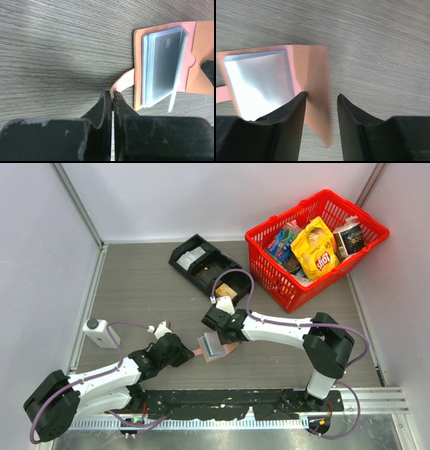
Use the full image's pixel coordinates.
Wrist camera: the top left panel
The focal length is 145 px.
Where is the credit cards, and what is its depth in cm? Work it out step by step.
Pixel: (165, 62)
Edges: (158, 101), (165, 29)
Span in the image = √((165 − 158)² + (101 − 29)²) = 72 px
Real span ≈ 9.5 cm
Distance from the camera = focal length × real span ÷ span in the image = 145 × 9.5 ÷ 72 = 19.1 cm
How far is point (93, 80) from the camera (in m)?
0.143
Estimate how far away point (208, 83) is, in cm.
19.8
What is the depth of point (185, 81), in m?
0.213
